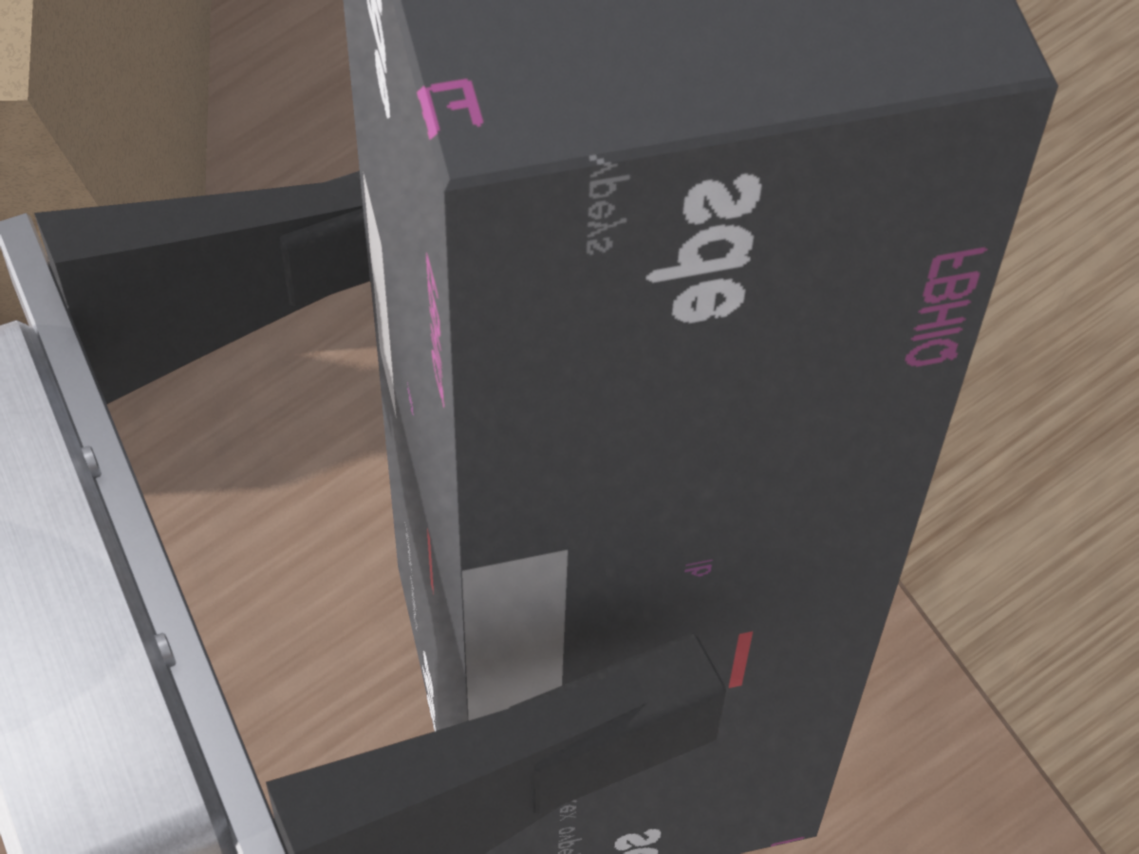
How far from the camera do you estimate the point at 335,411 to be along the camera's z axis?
71.2cm

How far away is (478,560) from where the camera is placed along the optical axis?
27.4 cm

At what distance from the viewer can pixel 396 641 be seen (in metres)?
0.691

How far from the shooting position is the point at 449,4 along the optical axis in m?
0.223

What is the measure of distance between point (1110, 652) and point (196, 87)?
3.545 feet

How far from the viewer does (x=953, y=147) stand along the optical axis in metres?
0.224

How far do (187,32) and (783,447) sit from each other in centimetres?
48.8

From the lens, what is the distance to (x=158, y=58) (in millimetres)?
661

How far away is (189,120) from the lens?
27.88 inches

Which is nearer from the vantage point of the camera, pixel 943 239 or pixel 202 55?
pixel 943 239

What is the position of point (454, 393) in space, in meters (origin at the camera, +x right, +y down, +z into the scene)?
(-0.013, -0.004, 0.240)

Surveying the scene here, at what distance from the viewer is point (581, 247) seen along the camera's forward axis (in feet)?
0.731

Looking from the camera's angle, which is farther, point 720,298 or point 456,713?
point 456,713

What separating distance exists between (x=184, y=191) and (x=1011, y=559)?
1058 millimetres

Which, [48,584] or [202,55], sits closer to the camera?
[48,584]

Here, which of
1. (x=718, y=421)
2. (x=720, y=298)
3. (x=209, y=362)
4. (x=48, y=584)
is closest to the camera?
(x=720, y=298)

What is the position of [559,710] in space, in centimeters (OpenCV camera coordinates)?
(-0.1, 3.9, 28.1)

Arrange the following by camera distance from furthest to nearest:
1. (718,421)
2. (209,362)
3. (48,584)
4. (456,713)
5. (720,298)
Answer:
(209,362) > (456,713) > (48,584) > (718,421) > (720,298)

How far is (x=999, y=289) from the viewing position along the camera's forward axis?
168.1 cm

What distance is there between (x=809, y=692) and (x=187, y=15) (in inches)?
17.70

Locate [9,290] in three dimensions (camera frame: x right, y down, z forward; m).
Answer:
(-0.175, -0.043, 0.643)

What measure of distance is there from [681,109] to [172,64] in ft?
1.625

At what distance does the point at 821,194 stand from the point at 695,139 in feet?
0.063
